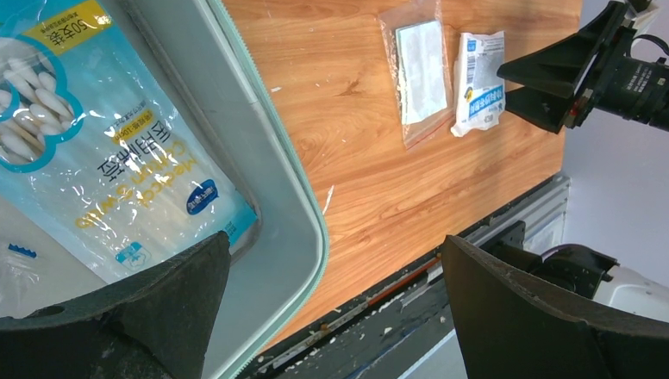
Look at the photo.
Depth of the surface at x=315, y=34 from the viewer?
Roughly 284 mm
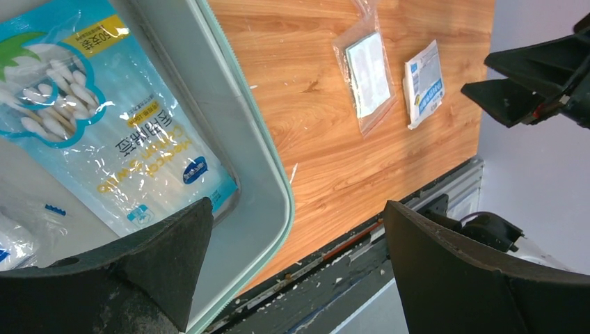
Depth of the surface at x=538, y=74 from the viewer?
Roughly 316 mm
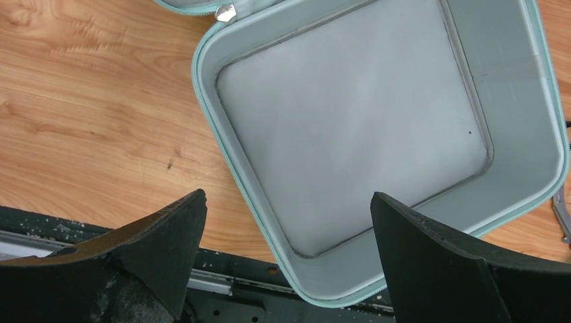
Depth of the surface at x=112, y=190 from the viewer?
Roughly 273 mm
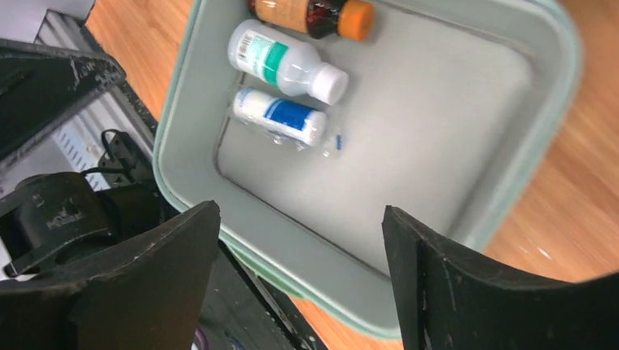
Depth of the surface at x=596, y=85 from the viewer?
Roughly 229 mm
